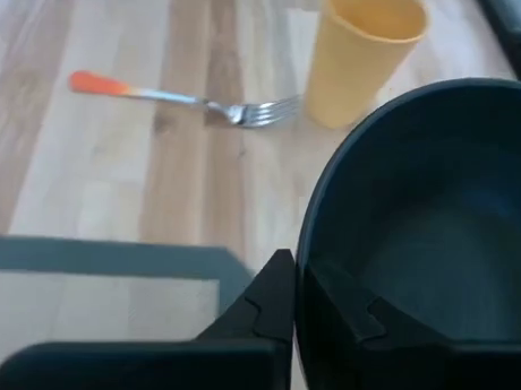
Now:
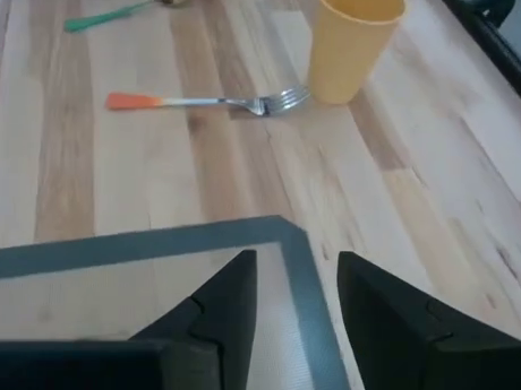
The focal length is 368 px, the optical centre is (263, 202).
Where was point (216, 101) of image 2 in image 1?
[195, 100]
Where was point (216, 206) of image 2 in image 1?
[157, 224]
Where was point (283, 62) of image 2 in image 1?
[284, 69]
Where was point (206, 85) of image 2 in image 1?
[189, 80]
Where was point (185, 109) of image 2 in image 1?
[155, 103]
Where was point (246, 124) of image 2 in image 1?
[220, 134]
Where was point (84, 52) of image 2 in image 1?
[64, 20]
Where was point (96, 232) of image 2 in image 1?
[10, 230]
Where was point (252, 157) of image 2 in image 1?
[215, 173]
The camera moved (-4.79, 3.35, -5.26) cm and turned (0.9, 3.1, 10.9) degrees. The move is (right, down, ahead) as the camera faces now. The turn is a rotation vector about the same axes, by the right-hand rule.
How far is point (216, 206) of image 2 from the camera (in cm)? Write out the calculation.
Same point in image 1: (157, 224)
Lens distortion: small
Corrected for the turn = (157, 224) rotated by (-0.9, -3.1, -10.9) degrees = (142, 252)
Shift in x = 142 - 216 = -74 px
Pixels from centre = 142 - 263 = -121 px
Depth = (focal length × move right - pixels from centre × move ahead) / shift = (368 × (-4.79) - (-121) × (-5.26)) / (-74) = (-1762.72 - 636.46) / (-74) = -2399.18 / (-74) = 32.4 cm
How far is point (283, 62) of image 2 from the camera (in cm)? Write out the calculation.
Same point in image 1: (284, 69)
Lens distortion: small
Corrected for the turn = (284, 69) rotated by (-0.9, -3.1, -10.9) degrees = (239, 76)
Shift in x = 239 - 283 = -44 px
Pixels from centre = 239 - 263 = -24 px
Depth = (focal length × move right - pixels from centre × move ahead) / shift = (368 × (-4.79) - (-24) × (-5.26)) / (-44) = (-1762.72 - 126.24) / (-44) = -1888.96 / (-44) = 42.9 cm
